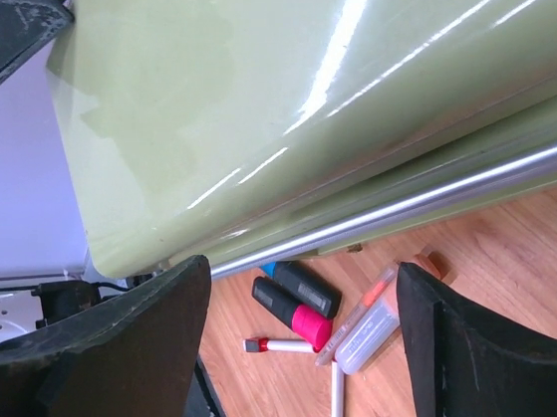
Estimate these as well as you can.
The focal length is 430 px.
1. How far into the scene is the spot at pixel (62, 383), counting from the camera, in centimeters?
I'd say 6.9 cm.
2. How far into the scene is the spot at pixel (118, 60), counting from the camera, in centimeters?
I'd say 19.6 cm.
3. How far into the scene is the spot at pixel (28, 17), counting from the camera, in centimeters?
I'd say 22.1 cm.
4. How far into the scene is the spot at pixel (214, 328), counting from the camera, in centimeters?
I'd say 51.1 cm.
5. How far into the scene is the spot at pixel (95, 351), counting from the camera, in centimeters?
I'd say 7.8 cm.
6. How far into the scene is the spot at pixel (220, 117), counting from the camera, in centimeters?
I'd say 14.3 cm.
